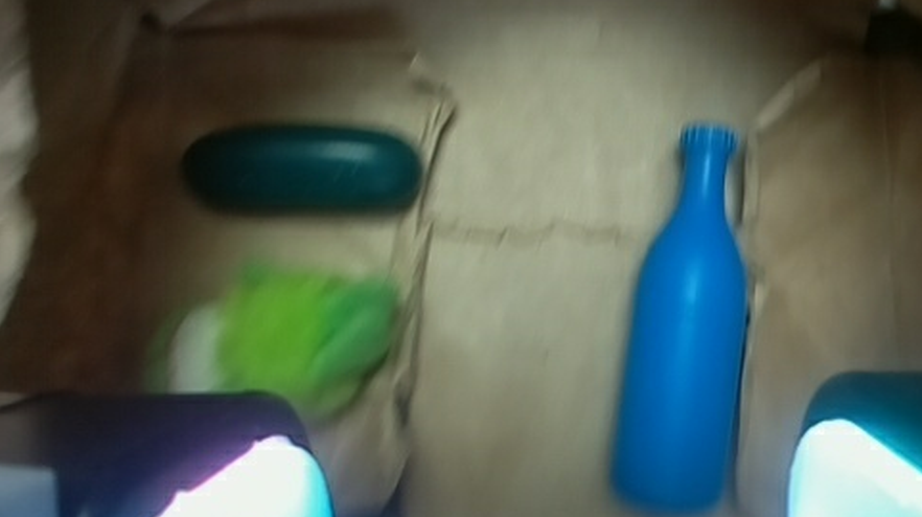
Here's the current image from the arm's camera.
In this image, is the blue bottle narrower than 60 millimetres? yes
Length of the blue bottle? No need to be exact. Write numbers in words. one hundred twelve millimetres
